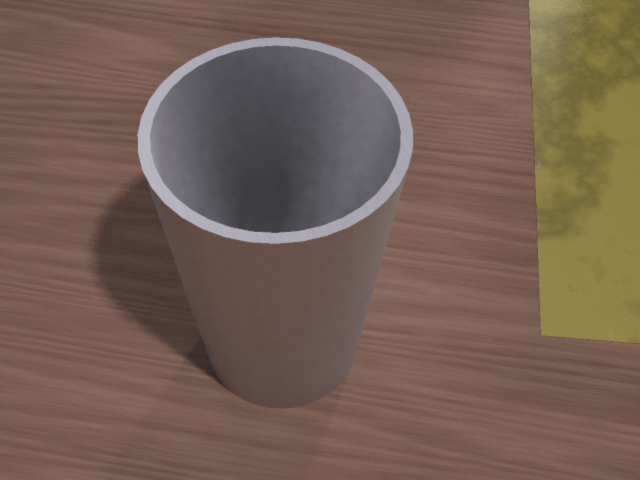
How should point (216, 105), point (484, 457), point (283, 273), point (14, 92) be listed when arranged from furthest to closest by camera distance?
point (14, 92), point (484, 457), point (216, 105), point (283, 273)

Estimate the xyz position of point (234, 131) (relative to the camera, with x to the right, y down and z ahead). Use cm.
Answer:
(-2.4, -3.0, 30.2)

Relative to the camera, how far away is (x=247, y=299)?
272mm

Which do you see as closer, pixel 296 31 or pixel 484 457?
pixel 484 457

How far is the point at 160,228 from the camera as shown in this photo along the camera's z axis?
37.2 cm

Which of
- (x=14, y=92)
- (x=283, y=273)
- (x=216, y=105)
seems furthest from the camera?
(x=14, y=92)

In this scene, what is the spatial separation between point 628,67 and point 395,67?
90 millimetres

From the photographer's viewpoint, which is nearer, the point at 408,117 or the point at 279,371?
the point at 408,117

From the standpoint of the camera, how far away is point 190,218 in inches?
9.86

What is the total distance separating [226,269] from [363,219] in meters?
0.036

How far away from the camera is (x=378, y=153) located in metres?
0.289

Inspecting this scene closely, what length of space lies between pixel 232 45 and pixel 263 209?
0.061m

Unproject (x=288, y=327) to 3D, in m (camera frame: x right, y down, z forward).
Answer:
(-0.008, 0.023, 0.284)

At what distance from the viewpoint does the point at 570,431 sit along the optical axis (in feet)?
1.076

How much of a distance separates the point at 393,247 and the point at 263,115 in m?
0.086

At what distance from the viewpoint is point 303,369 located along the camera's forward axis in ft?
1.013

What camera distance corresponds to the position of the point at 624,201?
14.98 inches

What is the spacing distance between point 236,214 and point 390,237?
0.219 ft

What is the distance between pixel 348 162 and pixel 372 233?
47 mm

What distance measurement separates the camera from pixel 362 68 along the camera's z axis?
0.919 feet

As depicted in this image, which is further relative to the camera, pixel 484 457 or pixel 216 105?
pixel 484 457

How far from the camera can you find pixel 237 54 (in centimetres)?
28.4

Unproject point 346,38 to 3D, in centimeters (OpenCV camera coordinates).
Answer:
(1.0, -7.9, 42.8)
